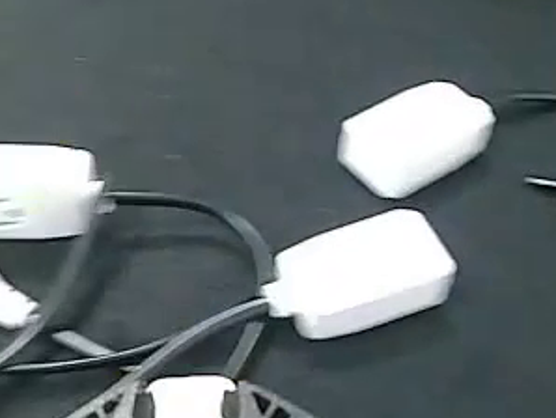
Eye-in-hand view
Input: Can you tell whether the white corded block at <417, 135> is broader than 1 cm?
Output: Yes.
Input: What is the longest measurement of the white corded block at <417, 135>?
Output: 5.4 cm.
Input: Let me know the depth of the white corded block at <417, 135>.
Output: 29.6 cm.
